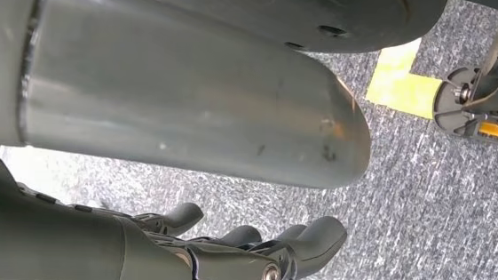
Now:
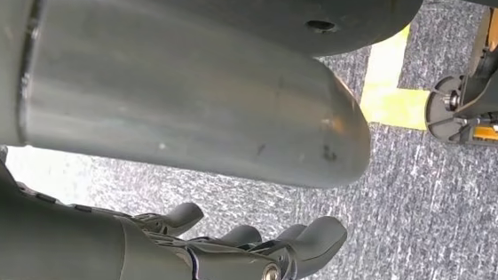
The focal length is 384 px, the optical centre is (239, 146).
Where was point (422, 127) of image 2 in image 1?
[428, 116]
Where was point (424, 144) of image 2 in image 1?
[428, 133]
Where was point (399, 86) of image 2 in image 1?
[412, 72]
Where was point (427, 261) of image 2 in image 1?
[414, 247]
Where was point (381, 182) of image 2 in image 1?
[380, 166]
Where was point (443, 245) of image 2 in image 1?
[432, 234]
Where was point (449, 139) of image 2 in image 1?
[454, 131]
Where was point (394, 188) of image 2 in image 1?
[392, 173]
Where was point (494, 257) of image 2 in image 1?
[480, 251]
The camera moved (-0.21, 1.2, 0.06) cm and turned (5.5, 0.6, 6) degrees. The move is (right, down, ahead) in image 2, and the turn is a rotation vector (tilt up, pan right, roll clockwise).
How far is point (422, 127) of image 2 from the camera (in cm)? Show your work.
In image 1: (428, 116)
Lens distortion: small
With the camera's turn undone = (428, 116) rotated by (-5.5, -0.6, -6) degrees = (420, 134)
Disparity in y = 134 - 127 = 7 px, too small to triangulate
Depth by eye ≈ 74.0 cm
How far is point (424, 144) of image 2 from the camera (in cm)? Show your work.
In image 1: (428, 133)
Lens distortion: small
With the camera's turn undone = (428, 133) rotated by (-5.5, -0.6, -6) degrees = (422, 150)
Disparity in y = 150 - 144 = 6 px, too small to triangulate
Depth by eye ≈ 73.1 cm
